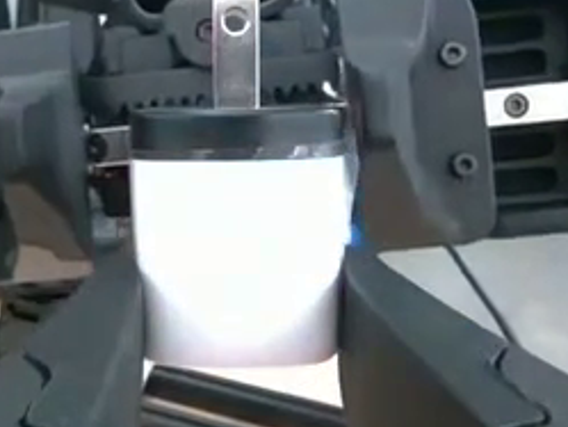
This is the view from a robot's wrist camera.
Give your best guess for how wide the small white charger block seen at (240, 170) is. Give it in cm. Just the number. 2.8
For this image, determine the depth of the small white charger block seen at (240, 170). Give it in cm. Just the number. 9.5
